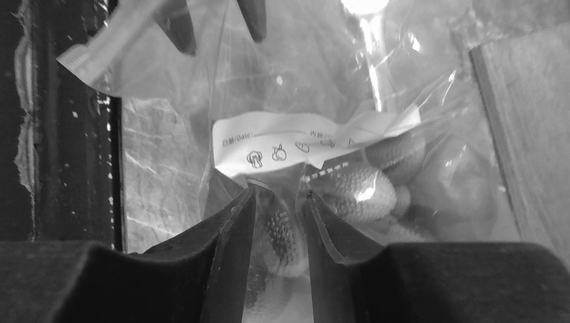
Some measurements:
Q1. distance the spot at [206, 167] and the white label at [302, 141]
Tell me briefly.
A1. Best guess: 109 millimetres.

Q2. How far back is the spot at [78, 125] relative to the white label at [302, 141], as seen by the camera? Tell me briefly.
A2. Close to 74 millimetres.

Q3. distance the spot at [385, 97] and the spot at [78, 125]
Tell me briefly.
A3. That's roughly 259 millimetres.

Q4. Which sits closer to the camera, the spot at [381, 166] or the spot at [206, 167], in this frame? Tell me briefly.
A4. Going with the spot at [381, 166].

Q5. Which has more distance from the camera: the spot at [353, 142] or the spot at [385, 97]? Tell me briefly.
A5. The spot at [385, 97] is further away.

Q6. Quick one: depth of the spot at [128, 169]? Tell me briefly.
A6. The depth is 242 millimetres.

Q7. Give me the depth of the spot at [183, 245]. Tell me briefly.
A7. 78 millimetres or so.

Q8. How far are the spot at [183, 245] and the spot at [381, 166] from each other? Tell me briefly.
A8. Close to 126 millimetres.

